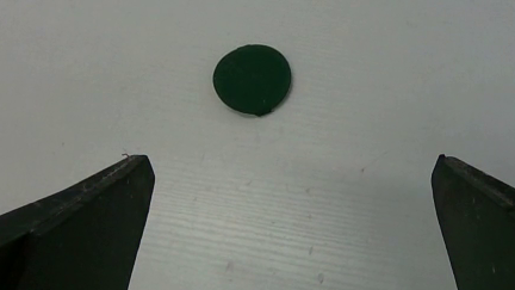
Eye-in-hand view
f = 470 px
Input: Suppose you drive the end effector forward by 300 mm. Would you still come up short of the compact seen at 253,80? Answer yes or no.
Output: No.
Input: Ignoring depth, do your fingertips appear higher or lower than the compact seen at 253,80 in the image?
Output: In the image, the fingertips appear lower than the compact seen at 253,80.
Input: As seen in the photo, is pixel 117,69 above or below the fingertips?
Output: In the photo, pixel 117,69 is above the fingertips.
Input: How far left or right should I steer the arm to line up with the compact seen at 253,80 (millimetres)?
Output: 25 mm to the left, more or less.
